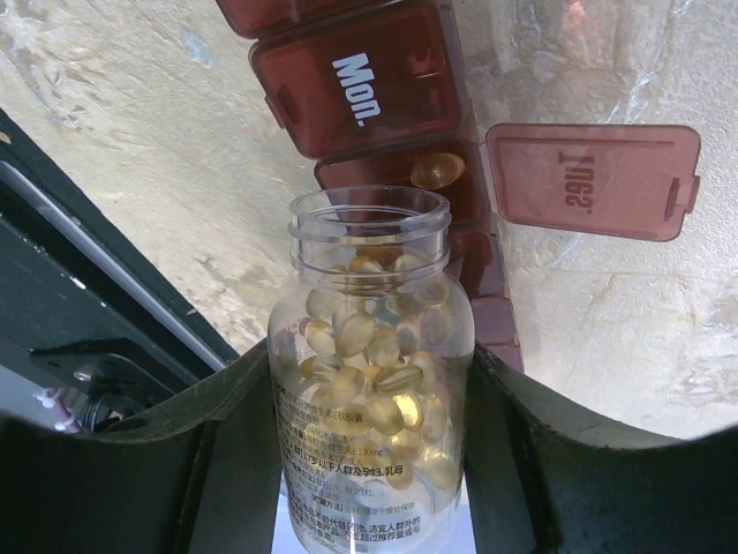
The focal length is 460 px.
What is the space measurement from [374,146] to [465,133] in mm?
20

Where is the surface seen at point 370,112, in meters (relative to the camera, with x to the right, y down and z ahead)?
(-0.002, -0.035, 0.092)

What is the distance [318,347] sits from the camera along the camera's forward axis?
3.79 inches

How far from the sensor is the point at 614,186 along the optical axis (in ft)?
0.282

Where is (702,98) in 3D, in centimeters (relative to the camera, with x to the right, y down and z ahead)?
(7.6, -4.3, 10.4)

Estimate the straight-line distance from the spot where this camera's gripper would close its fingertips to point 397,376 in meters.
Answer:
0.054

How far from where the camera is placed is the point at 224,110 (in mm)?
124

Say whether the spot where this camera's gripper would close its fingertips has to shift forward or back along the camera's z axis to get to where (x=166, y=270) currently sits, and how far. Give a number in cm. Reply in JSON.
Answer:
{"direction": "forward", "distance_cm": 4.1}

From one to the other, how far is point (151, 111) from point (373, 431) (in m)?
0.106

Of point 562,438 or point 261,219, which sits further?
point 261,219

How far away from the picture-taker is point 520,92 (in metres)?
0.109

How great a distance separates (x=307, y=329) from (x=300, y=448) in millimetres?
29

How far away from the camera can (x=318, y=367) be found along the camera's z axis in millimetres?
97

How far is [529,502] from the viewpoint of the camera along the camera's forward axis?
73 millimetres

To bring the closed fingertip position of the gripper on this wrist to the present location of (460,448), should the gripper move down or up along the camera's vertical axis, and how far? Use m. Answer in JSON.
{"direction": "down", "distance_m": 0.023}

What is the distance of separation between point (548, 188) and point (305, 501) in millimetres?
91

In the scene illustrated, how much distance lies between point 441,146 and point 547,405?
2.28 inches

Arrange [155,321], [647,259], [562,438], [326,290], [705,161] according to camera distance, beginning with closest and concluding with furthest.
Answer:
[562,438], [326,290], [705,161], [647,259], [155,321]

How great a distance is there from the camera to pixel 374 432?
9.7 cm

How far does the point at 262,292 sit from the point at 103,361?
0.384 feet

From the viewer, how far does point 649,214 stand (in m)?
0.087

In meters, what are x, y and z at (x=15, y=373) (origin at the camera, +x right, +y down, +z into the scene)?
(-0.231, 0.057, 0.285)

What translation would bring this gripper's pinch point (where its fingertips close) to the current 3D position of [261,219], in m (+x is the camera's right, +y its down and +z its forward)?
(-0.039, -0.040, 0.008)

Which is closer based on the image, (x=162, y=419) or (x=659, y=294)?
(x=162, y=419)

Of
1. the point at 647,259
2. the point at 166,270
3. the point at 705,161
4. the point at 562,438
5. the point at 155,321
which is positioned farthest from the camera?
the point at 155,321

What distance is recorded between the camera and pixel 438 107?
0.090 metres

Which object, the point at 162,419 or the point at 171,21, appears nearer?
the point at 162,419
